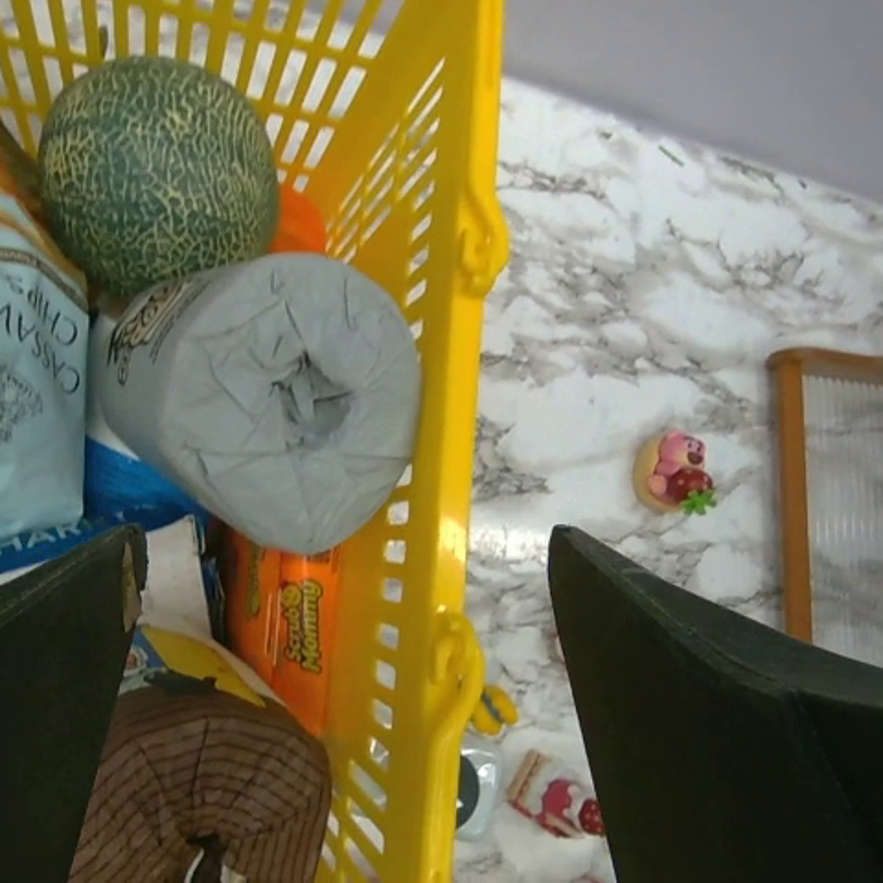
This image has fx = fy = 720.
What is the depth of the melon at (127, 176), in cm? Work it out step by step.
Actual size ≈ 10.9 cm
Edge pixels: (43, 204), (265, 131)
Size in pixels = √((265 − 43)² + (204 − 131)²) = 234 px
Depth = focal length × actual size ÷ size in pixels = 720 × 10.9 ÷ 234 = 33.5 cm
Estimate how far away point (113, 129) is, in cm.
30.8
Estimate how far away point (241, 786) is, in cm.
24.0
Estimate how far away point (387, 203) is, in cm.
36.7
